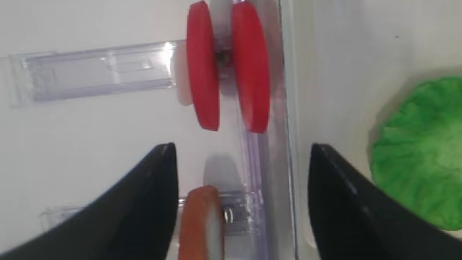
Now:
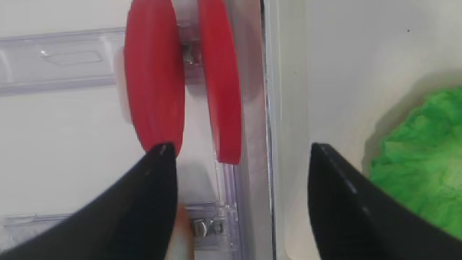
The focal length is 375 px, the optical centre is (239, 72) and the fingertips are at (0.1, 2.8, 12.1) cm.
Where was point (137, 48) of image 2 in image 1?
[195, 46]
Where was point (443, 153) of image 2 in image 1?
[433, 136]
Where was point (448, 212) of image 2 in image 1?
[443, 190]
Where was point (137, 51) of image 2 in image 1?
[196, 49]
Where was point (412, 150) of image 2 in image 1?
[407, 134]
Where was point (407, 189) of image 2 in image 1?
[406, 169]
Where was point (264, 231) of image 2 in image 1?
[285, 216]
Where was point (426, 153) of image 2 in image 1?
[419, 136]
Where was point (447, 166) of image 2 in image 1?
[437, 147]
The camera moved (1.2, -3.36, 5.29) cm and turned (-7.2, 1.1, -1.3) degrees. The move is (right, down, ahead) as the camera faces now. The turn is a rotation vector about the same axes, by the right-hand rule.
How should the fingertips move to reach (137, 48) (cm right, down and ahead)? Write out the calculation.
Match in image 1: (195, 46)
Lens distortion: small
Without the rotation = (195, 46) rotated by (7.2, -1.1, 1.3) degrees = (188, -3)
Parallax in x = 188 - 137 = 51 px
Pixels from centre = 188 - 239 = -51 px
Depth = (focal length * move right - pixels from centre * move ahead) / parallax = (375 * 1.2 - (-51) * 5.29) / 51 = (450 - (-269.79)) / 51 = 719.79 / 51 = 14.1 cm
Right of the camera = (x - centre x) * depth / focal length = (137 - 239) * 14.1 / 375 = -3.8 cm
Down from the camera = (y - centre y) * depth / focal length = (48 - 72) * 14.1 / 375 = -0.9 cm
From the fingertips = (right, down, depth) - fingertips = (-3.8, -0.9, 14.1) - (0.1, 2.8, 12.1) = (-3.9, -3.7, 2.0) cm
Between the fingers? no
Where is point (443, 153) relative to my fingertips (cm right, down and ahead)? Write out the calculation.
Match in image 1: (433, 136)
Lens distortion: small
Without the rotation = (433, 136) rotated by (7.2, -1.1, 1.3) degrees = (420, 92)
Parallax in y = 92 - 153 = -61 px
Pixels from centre = 92 - 72 = 20 px
Depth = (focal length * move down - pixels from centre * move ahead) / parallax = (375 * (-3.36) - 20 * 5.29) / (-61) = (-1260 - 105.8) / (-61) = -1365.8 / (-61) = 22.4 cm
Right of the camera: about 12.0 cm
Down from the camera: about 4.8 cm
From the fingertips = (right, down, depth) - fingertips = (12.0, 4.8, 22.4) - (0.1, 2.8, 12.1) = (11.9, 2.0, 10.3) cm
Between the fingers? no
